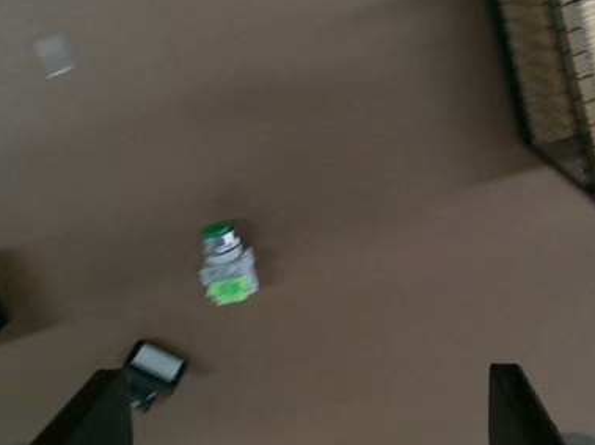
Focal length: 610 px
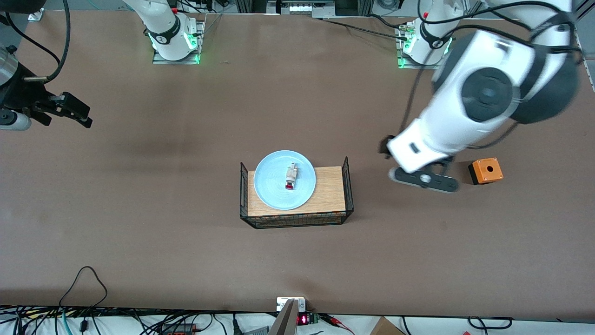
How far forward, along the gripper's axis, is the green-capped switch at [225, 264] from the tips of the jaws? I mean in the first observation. approx. 13.3 inches
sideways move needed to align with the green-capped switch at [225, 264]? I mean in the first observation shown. left: 3.8 inches
